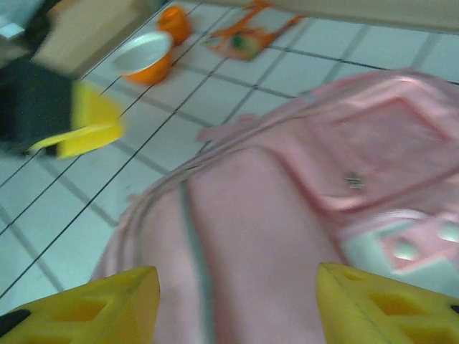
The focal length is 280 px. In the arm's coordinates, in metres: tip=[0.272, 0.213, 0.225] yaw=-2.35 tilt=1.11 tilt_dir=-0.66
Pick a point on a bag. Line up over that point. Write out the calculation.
Bag: at (234, 228)
Spot straight below the gripper: (280, 331)
Error right in the picture ≈ -0.030 m
Error up in the picture ≈ 0.079 m
Picture right, in the arm's axes = (cos(yaw), sin(yaw)) = (cos(-2.35), sin(-2.35)) = (-0.703, -0.711)
Picture up, in the arm's axes = (-sin(yaw), cos(yaw)) = (0.711, -0.703)
Move = error right * picture right + error up * picture up = -0.030 * (-0.703, -0.711) + 0.079 * (0.711, -0.703) = (0.077, -0.034) m
Target = tip + move = (0.272, 0.213) + (0.077, -0.034) = (0.349, 0.179) m
Length of the move = sqrt(0.077^2 + (-0.034)^2) = 0.084 m
Lined up already (within 0.02 m)? 0.084 >= 0.02, so no
